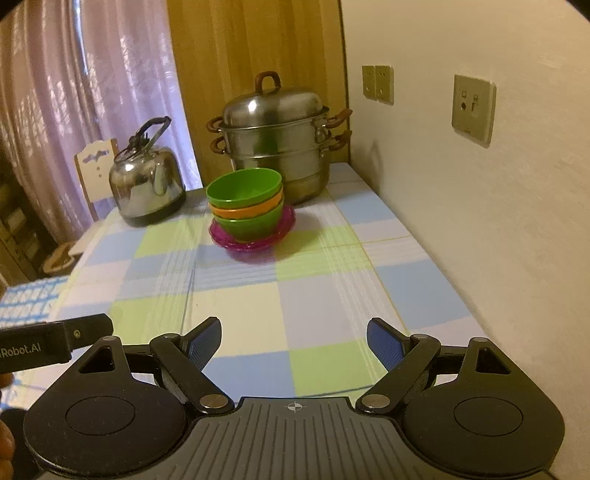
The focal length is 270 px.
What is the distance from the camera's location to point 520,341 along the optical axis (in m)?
0.262

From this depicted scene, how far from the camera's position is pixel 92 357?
65 millimetres

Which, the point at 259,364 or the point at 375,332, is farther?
the point at 259,364

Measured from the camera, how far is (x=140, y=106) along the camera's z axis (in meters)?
1.361

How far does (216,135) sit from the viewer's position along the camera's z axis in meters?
0.791

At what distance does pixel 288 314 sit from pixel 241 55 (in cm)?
73.0

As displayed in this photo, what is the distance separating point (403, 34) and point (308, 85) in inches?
16.43

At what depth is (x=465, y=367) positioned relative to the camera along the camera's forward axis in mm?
64

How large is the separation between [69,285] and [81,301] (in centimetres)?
11.0

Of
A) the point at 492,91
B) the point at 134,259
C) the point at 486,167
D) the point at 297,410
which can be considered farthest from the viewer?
the point at 134,259

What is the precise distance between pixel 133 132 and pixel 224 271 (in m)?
1.522

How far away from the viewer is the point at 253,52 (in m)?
0.650

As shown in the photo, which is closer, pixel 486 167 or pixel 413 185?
pixel 486 167

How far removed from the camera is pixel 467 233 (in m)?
0.375

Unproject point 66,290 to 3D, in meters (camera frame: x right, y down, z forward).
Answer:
(-0.583, 0.095, 0.523)

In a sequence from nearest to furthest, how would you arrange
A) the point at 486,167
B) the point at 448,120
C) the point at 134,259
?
the point at 486,167 < the point at 448,120 < the point at 134,259

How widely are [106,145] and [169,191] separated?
1.201 metres

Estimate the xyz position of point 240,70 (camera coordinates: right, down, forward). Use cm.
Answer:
(-15.9, -54.6, 68.0)

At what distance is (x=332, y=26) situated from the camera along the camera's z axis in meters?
0.621

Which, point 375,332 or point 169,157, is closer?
point 375,332

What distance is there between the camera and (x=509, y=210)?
0.272 m

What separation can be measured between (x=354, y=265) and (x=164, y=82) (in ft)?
5.350

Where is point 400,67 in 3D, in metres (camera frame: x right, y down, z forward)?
(0.216, -0.378, 0.433)
